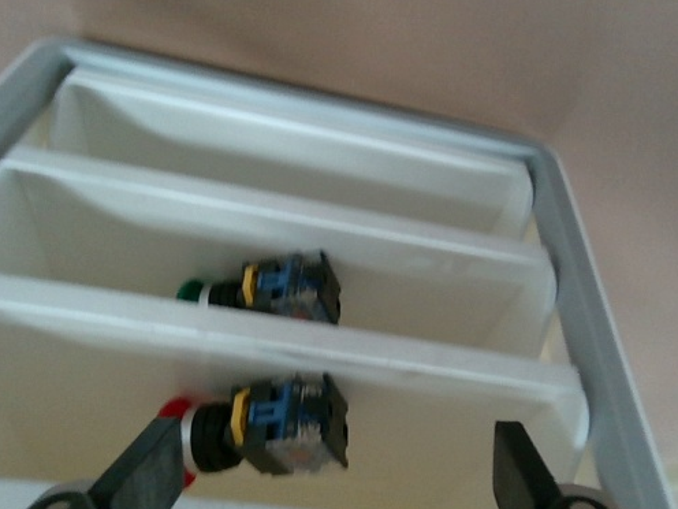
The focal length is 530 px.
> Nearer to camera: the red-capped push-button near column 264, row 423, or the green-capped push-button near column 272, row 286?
the red-capped push-button
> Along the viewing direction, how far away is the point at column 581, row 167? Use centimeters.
about 31.1 centimeters
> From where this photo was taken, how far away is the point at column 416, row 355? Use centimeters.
about 20.1 centimeters
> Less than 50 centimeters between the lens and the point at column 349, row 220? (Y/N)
Y
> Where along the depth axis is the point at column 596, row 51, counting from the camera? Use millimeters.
about 257 millimeters
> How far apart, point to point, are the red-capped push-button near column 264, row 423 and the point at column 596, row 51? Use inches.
about 9.3 inches
